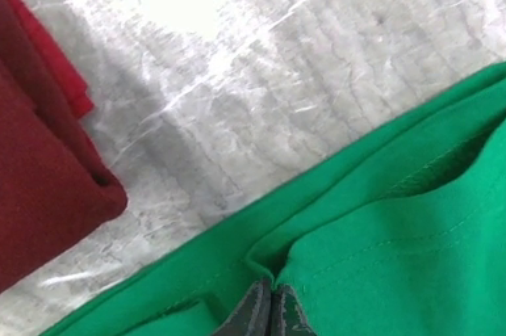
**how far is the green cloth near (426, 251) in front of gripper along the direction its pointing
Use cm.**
2.6

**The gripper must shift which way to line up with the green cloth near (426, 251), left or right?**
right

